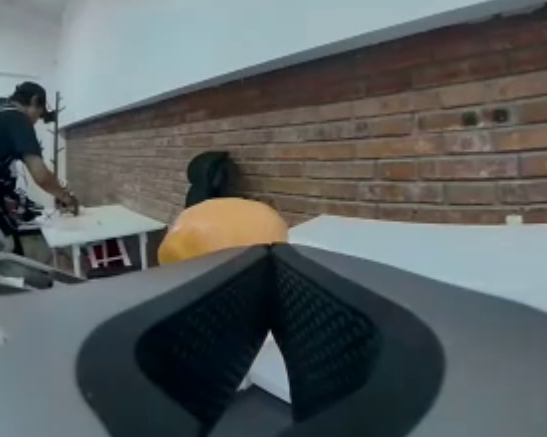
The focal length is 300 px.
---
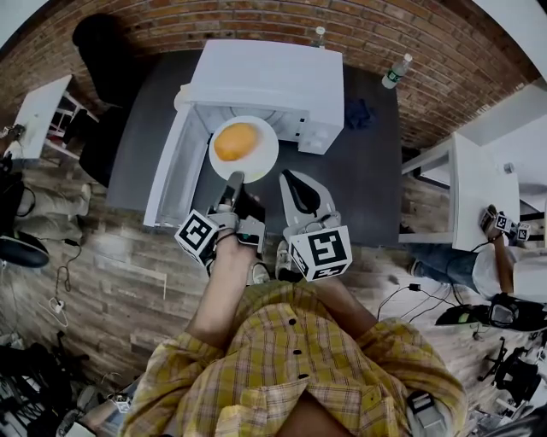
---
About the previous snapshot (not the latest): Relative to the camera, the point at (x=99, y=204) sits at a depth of 2616 mm.
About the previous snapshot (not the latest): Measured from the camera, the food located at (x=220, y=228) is 205 mm away.
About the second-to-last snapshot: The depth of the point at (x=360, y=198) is 873 mm.
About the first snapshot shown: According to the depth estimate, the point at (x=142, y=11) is 1313 mm from the camera.
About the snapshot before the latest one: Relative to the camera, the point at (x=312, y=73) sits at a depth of 865 mm.
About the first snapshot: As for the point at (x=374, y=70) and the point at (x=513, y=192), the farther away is the point at (x=374, y=70).
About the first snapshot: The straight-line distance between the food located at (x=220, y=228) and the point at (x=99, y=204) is 2869 mm.
